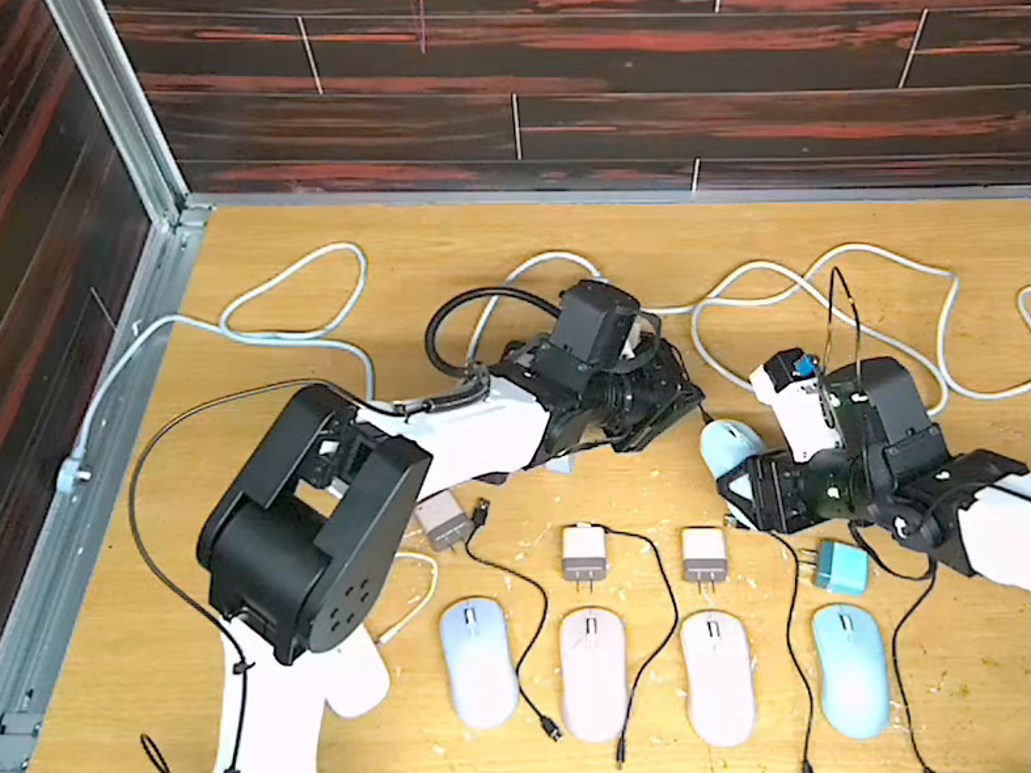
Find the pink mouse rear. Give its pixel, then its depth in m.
(723, 700), 0.834 m
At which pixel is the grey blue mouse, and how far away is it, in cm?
(854, 687), 83.3 cm
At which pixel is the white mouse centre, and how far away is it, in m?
(474, 633), 0.847 m
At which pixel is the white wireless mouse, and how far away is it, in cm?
(374, 676), 85.0 cm
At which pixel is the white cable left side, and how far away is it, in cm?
(74, 474), 101.2 cm
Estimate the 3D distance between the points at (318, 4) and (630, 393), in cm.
54.2
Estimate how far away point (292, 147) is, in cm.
119.2
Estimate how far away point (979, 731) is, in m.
0.83
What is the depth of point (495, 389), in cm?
69.9
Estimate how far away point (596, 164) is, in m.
1.22
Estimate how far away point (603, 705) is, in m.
0.83
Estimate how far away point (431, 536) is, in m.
0.92
